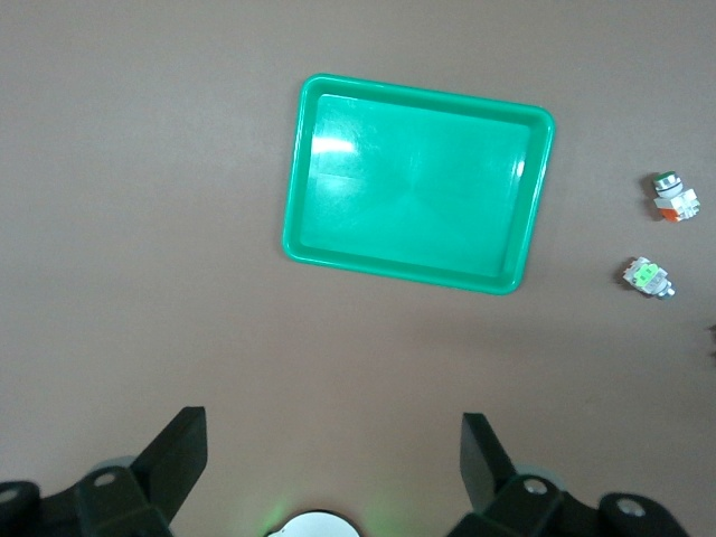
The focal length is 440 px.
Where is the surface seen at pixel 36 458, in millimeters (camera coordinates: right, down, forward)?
(-545, 310, 721)

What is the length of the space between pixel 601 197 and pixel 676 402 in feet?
1.10

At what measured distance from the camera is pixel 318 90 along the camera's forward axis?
1.899ft

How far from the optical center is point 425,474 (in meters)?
0.69

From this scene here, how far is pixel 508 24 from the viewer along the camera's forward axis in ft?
1.84

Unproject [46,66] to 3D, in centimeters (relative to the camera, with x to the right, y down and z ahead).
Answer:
(-44.0, -28.9, 60.1)

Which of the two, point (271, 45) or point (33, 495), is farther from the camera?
point (271, 45)

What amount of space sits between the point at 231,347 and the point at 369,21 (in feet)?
1.65

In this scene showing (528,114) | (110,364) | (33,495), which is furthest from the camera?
(110,364)

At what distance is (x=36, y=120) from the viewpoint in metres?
0.62

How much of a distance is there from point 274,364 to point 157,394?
0.658ft

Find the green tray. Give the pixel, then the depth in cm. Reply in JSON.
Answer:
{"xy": [420, 173], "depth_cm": 60.2}

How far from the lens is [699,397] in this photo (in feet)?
2.11

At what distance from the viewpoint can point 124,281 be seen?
2.149 ft

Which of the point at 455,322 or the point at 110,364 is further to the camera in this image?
the point at 110,364

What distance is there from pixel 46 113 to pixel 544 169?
27.49 inches

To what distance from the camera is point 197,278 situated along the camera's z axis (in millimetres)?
648

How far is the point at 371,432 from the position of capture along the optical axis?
68.1 cm
